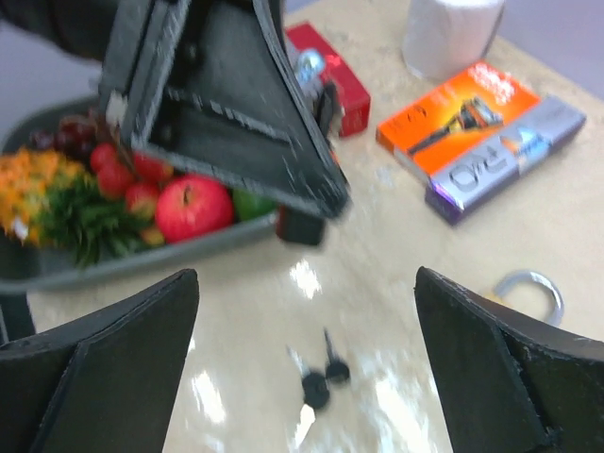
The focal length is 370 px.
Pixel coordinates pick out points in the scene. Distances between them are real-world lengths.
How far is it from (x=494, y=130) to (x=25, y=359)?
18.34 inches

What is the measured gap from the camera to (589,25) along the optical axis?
429 mm

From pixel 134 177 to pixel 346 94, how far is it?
25.7cm

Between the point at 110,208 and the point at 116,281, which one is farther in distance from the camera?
the point at 116,281

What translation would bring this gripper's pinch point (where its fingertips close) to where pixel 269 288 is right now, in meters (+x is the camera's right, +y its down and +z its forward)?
(-0.040, 0.041, 0.240)

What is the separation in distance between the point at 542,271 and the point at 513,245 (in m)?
0.036

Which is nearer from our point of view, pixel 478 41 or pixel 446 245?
pixel 446 245

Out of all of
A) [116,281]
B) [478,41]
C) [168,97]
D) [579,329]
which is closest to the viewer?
[168,97]

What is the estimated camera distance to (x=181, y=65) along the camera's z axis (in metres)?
0.129

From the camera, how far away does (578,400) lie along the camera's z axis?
60 mm

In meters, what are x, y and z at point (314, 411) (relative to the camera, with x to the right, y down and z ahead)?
(0.005, 0.160, 0.331)

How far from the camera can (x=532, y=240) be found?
38.2 centimetres

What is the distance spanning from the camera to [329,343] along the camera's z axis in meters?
0.357

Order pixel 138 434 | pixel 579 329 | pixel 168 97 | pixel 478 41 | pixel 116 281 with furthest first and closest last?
1. pixel 478 41
2. pixel 116 281
3. pixel 579 329
4. pixel 168 97
5. pixel 138 434

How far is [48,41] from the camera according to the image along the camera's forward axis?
153 mm

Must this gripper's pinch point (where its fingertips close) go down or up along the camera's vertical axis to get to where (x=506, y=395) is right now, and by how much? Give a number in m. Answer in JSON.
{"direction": "down", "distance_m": 0.018}

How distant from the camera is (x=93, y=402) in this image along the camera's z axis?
2.99 inches

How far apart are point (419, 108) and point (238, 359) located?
0.353m

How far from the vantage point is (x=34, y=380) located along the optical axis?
0.195ft

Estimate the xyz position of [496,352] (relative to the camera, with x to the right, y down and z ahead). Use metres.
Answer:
(0.043, 0.028, 0.085)

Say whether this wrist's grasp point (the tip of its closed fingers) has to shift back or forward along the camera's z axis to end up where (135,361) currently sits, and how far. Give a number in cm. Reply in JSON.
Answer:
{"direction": "back", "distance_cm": 5.5}

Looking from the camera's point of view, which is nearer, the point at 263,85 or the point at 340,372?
the point at 263,85

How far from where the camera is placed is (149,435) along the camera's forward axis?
10.3cm

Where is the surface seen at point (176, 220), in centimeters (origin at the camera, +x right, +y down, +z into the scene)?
(-12.9, -1.2, 36.0)

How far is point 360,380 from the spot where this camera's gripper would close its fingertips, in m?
0.229

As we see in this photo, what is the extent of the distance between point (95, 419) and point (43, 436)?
1.3cm

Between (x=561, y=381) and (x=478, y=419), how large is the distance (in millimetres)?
37
